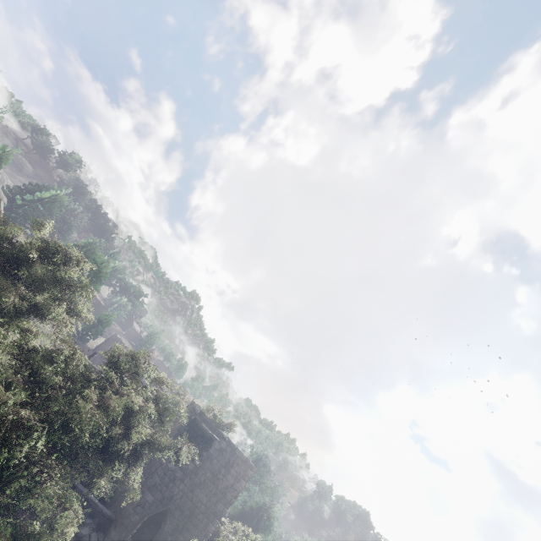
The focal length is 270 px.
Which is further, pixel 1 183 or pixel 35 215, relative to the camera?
pixel 1 183

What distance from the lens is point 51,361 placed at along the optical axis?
998 cm

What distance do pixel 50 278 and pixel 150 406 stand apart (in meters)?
9.15

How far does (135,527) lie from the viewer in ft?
58.3

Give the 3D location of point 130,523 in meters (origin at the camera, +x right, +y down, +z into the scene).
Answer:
(-9.16, 16.57, 17.70)

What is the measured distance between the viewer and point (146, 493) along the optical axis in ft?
60.3

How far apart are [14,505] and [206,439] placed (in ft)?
57.5

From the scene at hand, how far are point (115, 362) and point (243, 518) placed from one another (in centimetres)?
2929

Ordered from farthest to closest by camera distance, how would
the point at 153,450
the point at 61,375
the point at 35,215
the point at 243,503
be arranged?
the point at 35,215, the point at 243,503, the point at 153,450, the point at 61,375

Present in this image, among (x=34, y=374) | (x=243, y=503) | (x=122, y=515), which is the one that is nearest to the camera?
(x=34, y=374)

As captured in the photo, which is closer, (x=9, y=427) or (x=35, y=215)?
(x=9, y=427)

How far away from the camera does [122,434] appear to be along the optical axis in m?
11.3

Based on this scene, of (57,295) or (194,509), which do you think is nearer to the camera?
(57,295)

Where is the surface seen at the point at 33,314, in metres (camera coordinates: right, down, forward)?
(-13.82, 2.54, 15.77)

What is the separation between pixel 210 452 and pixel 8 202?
4295cm

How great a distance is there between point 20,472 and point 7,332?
813 centimetres

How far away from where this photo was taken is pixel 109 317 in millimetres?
38688

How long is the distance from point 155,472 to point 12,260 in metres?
17.2

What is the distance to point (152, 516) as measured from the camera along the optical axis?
2291cm

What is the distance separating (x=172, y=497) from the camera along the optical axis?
19.1 m

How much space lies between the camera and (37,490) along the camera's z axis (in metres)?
7.14

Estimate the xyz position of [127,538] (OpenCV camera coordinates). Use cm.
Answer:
(-924, 1732, 1745)

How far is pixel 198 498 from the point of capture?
19.9 metres
